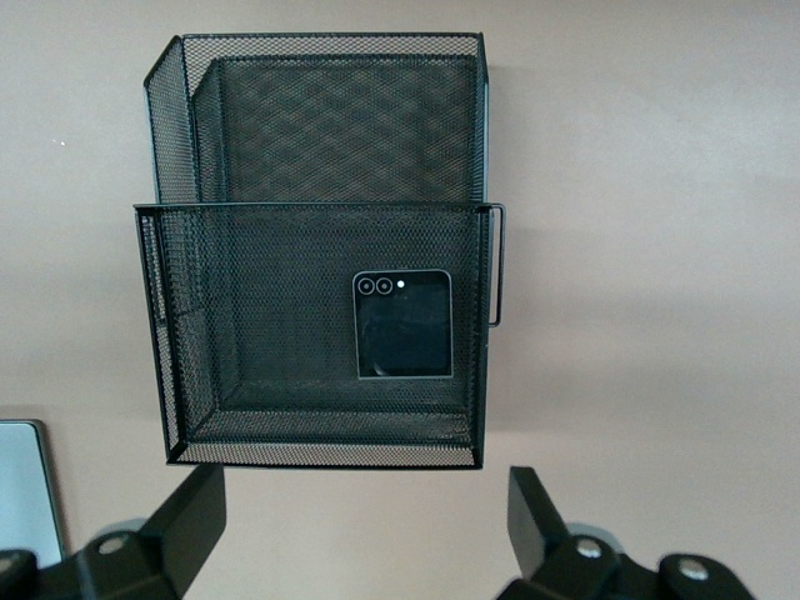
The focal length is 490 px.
Tell me the sideways offset of the phone at pixel (401, 306) relative to the end effector.
right: 0.5 in
Find how much the phone at pixel (401, 306) is above or below the end effector axis, per the wrist camera.
up: 1.3 in
